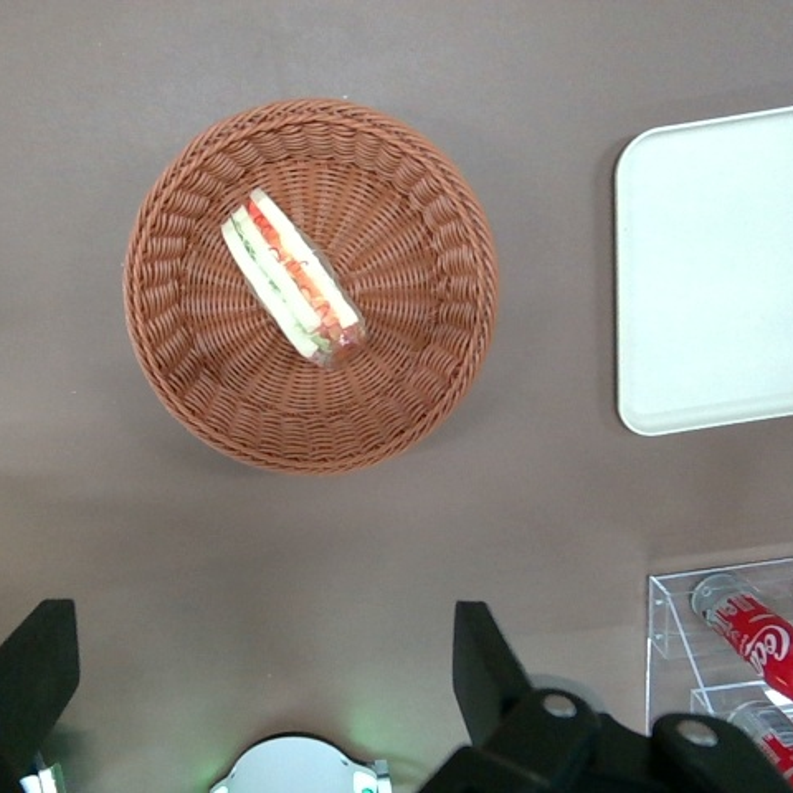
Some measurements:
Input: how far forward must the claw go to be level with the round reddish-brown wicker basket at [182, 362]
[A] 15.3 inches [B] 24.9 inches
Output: A
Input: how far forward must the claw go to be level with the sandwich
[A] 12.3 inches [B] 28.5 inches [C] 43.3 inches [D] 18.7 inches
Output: A
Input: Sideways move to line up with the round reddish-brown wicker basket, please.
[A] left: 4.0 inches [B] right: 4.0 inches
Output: A
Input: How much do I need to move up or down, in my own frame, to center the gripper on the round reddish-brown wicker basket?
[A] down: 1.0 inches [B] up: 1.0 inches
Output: B
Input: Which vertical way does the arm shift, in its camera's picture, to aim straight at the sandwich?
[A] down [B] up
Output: B
